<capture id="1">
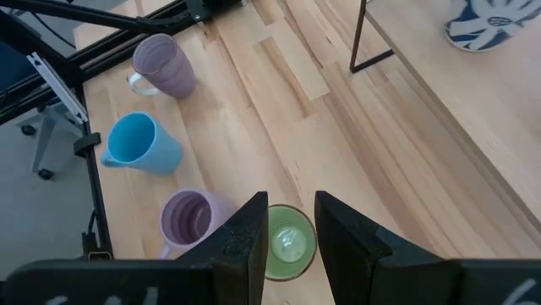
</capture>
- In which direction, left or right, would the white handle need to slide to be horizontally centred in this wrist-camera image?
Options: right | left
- right
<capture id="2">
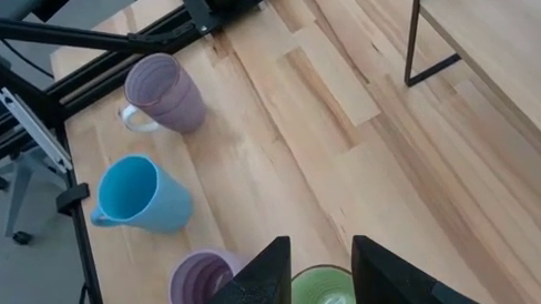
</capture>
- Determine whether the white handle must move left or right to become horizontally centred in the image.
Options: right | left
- right
